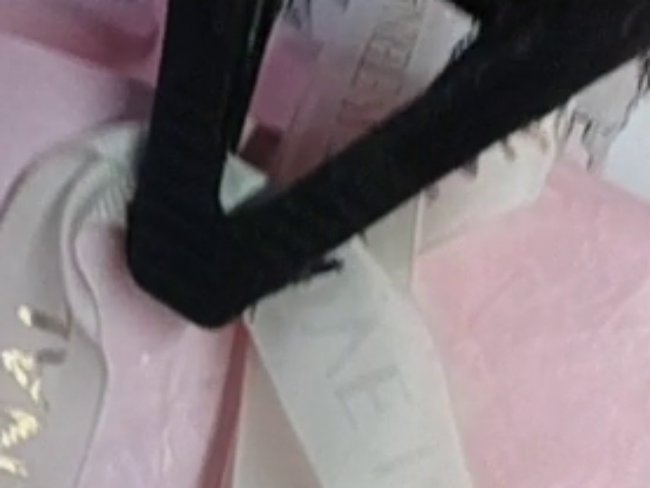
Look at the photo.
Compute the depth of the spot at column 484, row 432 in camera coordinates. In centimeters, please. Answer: Roughly 12.7 centimeters from the viewpoint.
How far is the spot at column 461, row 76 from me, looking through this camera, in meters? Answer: Roughly 0.088 meters from the viewpoint.
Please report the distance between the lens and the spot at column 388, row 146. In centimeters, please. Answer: It's roughly 9.3 centimeters from the lens.
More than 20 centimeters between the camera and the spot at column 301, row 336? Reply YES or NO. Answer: NO
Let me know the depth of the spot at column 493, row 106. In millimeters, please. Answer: Roughly 88 millimeters from the viewpoint.
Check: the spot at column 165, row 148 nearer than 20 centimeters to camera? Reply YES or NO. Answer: YES
